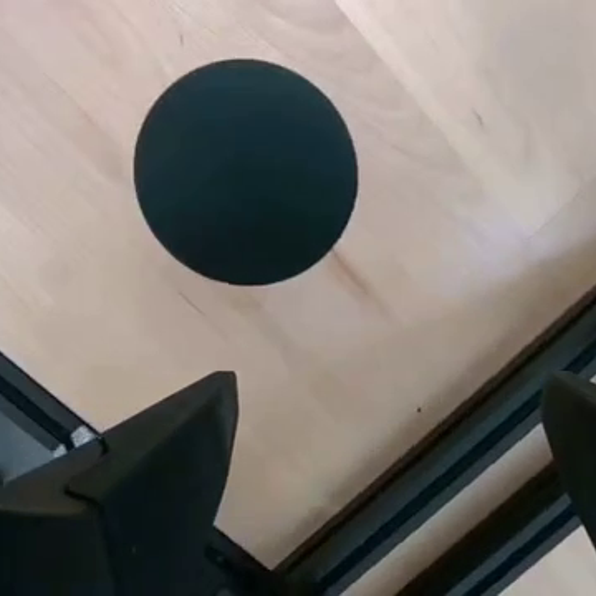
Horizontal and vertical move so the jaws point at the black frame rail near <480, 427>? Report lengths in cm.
5.1 right; 7.6 down
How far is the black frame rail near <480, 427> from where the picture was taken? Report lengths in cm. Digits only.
23.0
